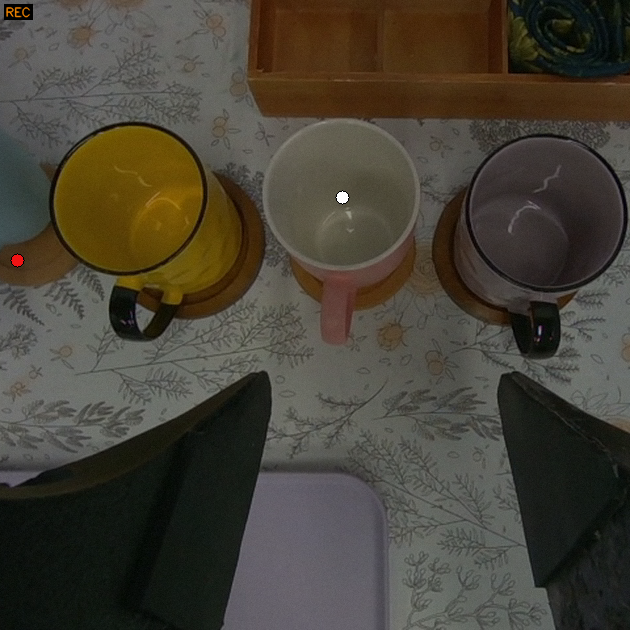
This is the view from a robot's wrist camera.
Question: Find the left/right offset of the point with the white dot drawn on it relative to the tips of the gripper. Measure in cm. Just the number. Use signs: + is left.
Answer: 3.0

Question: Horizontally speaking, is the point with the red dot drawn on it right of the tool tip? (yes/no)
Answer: No

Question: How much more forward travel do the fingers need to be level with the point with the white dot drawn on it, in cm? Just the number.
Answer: 20.7

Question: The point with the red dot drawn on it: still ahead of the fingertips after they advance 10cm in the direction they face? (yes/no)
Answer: Yes

